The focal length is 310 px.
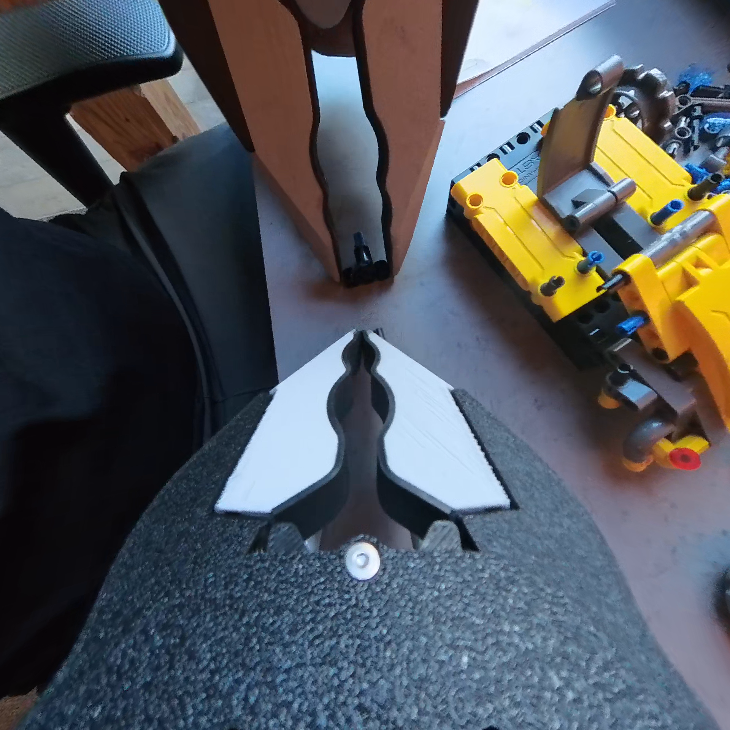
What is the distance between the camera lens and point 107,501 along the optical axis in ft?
0.560

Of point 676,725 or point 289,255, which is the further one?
point 289,255

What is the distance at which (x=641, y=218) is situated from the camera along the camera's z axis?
11.8cm

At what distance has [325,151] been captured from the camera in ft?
0.586

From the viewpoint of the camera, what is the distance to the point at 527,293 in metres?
0.141

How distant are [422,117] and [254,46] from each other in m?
0.057

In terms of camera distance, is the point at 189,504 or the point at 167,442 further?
the point at 167,442

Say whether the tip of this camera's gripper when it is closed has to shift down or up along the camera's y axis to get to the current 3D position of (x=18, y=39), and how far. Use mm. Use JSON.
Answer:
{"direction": "up", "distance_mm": 241}

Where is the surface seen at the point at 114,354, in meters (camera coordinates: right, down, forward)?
(-0.149, -0.006, 0.183)

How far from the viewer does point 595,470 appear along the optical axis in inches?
5.25

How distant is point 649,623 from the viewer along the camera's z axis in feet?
0.395

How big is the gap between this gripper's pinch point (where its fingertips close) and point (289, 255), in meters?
0.063

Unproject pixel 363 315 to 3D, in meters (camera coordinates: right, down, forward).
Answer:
(-0.001, -0.026, 0.157)

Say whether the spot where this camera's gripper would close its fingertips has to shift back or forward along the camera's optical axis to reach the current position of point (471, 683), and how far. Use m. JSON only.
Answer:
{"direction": "back", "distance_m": 0.113}

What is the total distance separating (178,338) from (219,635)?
237 millimetres

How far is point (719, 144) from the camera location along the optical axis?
0.156 metres

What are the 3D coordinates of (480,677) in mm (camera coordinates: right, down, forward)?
(15, 41, 40)

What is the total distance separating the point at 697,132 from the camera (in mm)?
155

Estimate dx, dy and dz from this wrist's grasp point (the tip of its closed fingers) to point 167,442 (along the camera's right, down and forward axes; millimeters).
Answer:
(-133, 66, 54)

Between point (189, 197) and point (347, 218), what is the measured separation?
18.8 cm

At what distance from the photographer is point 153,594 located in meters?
0.051

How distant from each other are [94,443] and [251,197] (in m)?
0.220

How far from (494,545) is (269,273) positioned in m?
0.156

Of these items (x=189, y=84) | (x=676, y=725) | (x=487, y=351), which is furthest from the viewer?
(x=189, y=84)

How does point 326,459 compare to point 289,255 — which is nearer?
point 326,459

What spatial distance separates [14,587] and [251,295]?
210mm

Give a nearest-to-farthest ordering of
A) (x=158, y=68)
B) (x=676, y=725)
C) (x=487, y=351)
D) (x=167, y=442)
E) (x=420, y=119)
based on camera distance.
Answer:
(x=676, y=725), (x=420, y=119), (x=487, y=351), (x=167, y=442), (x=158, y=68)
